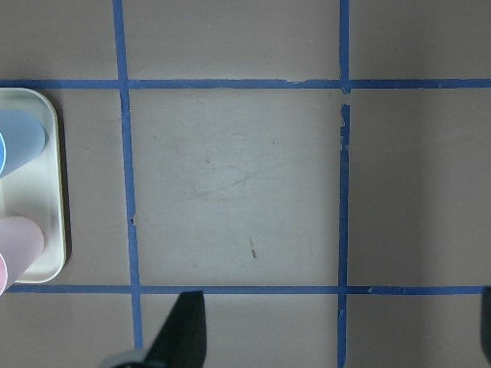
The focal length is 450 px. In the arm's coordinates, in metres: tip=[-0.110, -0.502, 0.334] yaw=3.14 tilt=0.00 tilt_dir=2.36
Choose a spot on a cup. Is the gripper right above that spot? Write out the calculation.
Cup: pixel (16, 236)
Spot straight below the gripper: (318, 151)
Offset right in the picture ≈ -0.315 m
Offset up in the picture ≈ -0.075 m
Picture right, in the arm's axes = (cos(yaw), sin(yaw)) = (cos(3.14), sin(3.14)) = (-1.000, 0.002)
Picture up, in the arm's axes = (-sin(yaw), cos(yaw)) = (-0.002, -1.000)
Move = offset right * picture right + offset up * picture up = -0.315 * (-1.000, 0.002) + (-0.075) * (-0.002, -1.000) = (0.315, 0.074) m
Goal = tip + move = (-0.110, -0.502) + (0.315, 0.074) = (0.205, -0.428) m
Distance to move = sqrt(0.315^2 + 0.074^2) = 0.324 m
Lined up (within 0.02 m)? 0.324 >= 0.02, so no
